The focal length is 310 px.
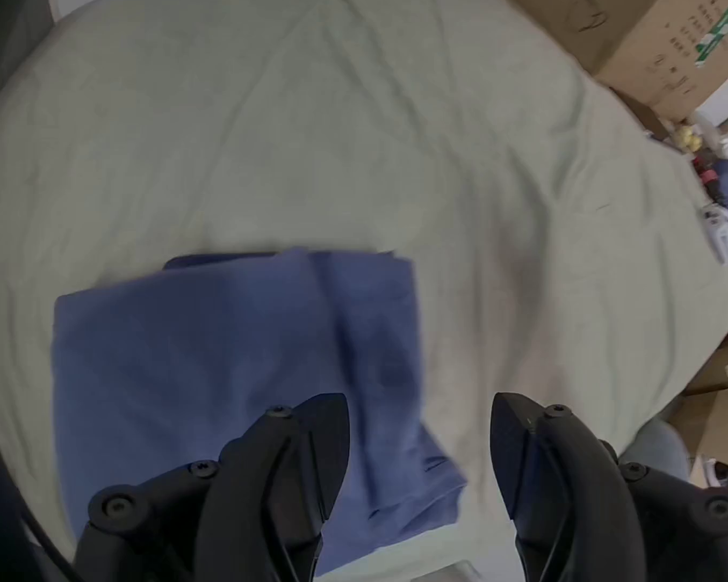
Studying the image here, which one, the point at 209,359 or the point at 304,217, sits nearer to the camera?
the point at 209,359

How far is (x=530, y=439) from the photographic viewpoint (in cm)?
7.6

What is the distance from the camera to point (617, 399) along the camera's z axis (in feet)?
0.654

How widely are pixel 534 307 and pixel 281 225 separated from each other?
19.8cm

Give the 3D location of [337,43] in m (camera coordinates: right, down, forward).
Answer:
(-0.046, -0.288, 0.282)

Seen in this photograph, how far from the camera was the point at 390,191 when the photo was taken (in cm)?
22.4

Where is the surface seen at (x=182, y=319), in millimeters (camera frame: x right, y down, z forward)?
(-95, 16, 143)

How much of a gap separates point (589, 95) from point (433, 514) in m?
0.653

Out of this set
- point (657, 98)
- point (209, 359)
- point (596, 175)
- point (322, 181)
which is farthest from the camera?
point (657, 98)

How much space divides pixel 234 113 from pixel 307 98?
0.224 feet

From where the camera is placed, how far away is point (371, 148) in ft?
0.769

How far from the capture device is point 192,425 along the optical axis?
133 mm

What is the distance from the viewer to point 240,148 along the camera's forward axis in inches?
8.54

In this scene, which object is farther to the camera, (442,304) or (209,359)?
(442,304)

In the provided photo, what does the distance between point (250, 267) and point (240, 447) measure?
0.315ft

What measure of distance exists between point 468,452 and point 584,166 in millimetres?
347

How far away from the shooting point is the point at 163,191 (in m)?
0.197

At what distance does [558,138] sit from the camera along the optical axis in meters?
0.291

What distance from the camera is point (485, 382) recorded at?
0.189 meters

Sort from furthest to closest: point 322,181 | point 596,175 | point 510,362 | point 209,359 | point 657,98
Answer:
point 657,98 > point 596,175 > point 322,181 > point 510,362 > point 209,359

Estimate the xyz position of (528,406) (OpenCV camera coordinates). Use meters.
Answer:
(0.056, 0.043, 0.092)

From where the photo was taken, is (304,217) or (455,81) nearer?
(304,217)

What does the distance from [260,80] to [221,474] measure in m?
0.317
